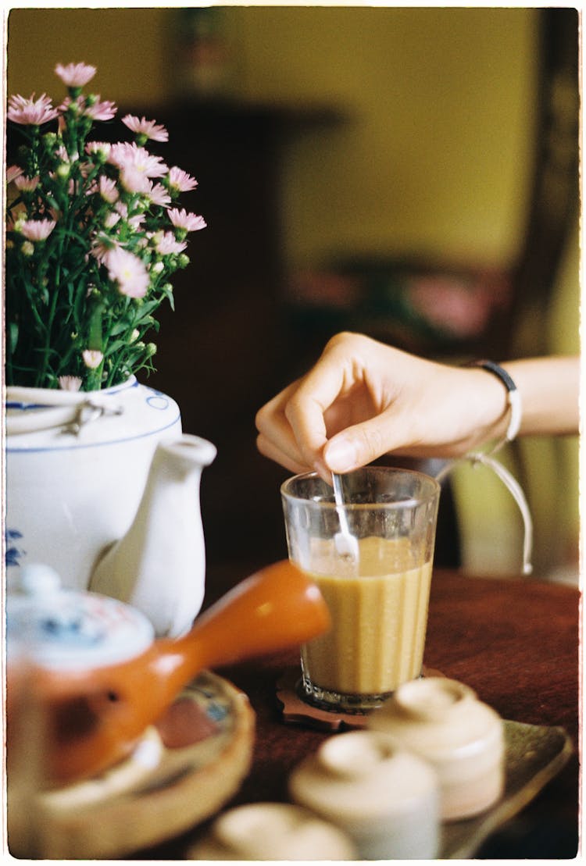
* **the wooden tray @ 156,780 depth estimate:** 45.9 cm
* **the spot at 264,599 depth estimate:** 51.3 cm
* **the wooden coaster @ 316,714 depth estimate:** 56.4 cm
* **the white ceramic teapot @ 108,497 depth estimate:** 55.3 cm
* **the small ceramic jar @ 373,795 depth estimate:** 45.5 cm
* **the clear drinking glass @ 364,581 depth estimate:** 57.2 cm
